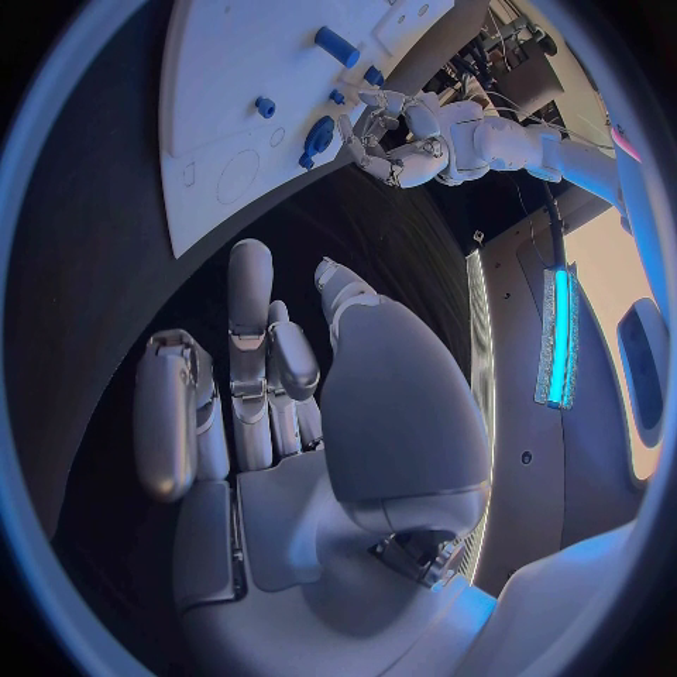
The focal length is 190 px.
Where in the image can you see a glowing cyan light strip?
[556,340]

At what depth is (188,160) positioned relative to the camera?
0.11 meters

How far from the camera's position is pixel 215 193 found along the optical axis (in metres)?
0.18

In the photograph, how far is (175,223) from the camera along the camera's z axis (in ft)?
0.48

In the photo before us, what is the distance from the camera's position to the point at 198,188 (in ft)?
0.48

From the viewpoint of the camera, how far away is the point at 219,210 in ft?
0.67

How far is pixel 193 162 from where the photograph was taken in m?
0.12

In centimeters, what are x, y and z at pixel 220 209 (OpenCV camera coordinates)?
(-14.7, -13.4, 20.3)

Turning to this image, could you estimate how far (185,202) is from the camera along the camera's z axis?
143mm

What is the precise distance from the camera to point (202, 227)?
7.60 inches

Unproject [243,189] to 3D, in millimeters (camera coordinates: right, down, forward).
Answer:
(-124, -164, 217)

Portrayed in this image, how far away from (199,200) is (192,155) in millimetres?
54
